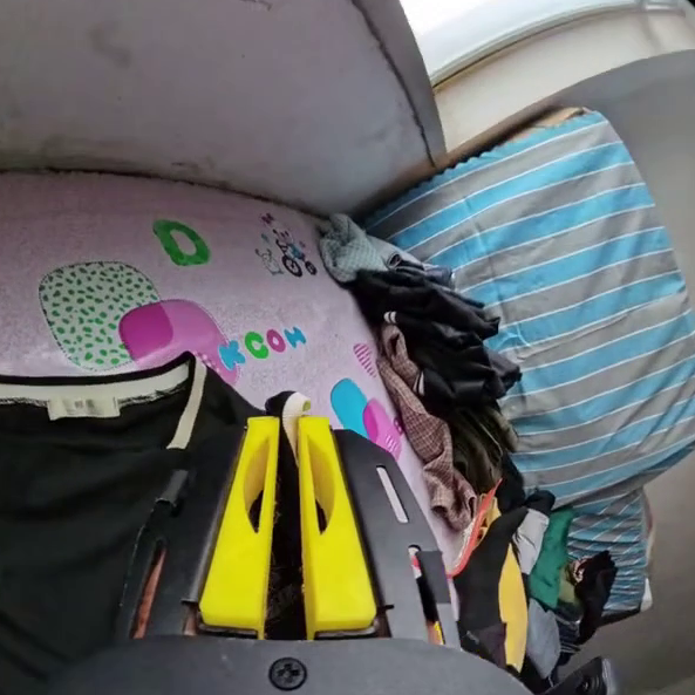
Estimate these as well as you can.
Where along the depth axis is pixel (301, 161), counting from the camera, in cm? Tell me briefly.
Pixel (301, 161) appears at a camera distance of 76.8 cm.
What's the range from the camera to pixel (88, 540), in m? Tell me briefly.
The depth of pixel (88, 540) is 0.154 m.
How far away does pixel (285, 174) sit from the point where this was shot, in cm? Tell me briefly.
Relative to the camera, pixel (285, 174) sits at a depth of 77.7 cm.
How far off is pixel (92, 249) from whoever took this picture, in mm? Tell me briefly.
From where the picture was taken, pixel (92, 249) is about 320 mm away.
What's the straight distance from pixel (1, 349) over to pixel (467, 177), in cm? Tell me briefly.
The straight-line distance between pixel (1, 349) and pixel (467, 177) is 130.3 cm.
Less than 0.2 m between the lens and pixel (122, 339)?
No
